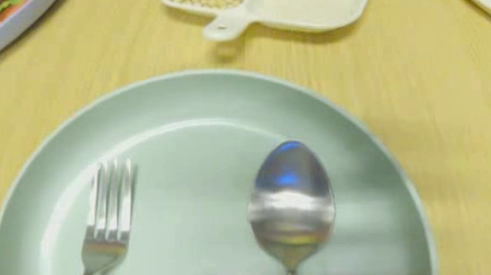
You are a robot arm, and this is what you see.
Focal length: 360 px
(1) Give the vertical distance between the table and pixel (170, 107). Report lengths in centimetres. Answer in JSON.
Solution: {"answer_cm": 1.9}
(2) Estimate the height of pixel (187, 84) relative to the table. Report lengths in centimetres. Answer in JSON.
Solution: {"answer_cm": 2.8}
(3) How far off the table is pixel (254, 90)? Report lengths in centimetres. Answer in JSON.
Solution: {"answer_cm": 2.6}
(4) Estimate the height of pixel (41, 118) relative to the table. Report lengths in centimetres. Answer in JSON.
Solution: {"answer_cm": 0.0}
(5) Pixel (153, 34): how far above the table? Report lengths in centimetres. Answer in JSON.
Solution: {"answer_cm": 0.0}
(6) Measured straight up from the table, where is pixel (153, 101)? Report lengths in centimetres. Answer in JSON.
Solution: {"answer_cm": 2.3}
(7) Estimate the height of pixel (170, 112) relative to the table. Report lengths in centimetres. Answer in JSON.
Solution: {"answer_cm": 1.6}
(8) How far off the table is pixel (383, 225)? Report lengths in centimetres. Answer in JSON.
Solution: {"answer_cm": 1.6}
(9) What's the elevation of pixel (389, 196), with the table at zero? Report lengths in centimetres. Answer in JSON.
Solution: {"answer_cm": 2.2}
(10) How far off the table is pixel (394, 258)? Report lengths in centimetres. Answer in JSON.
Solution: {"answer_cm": 1.5}
